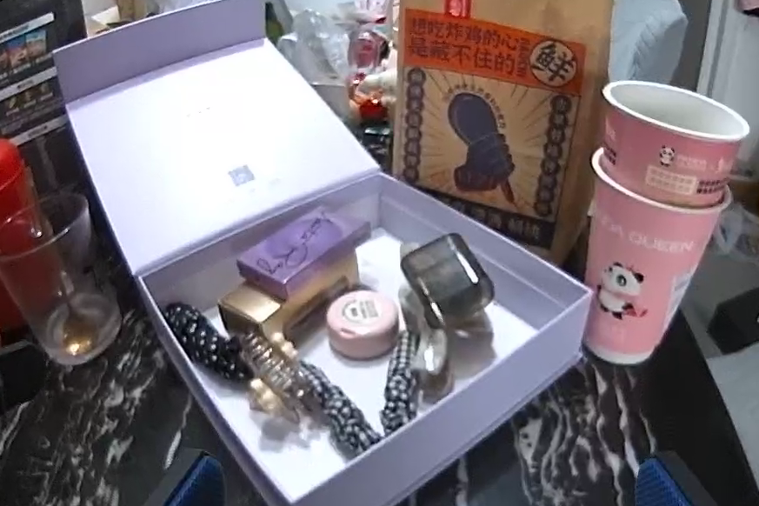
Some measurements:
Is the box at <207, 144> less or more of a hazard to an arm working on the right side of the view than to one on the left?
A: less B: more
A
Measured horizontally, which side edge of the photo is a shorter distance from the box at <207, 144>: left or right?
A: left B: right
A
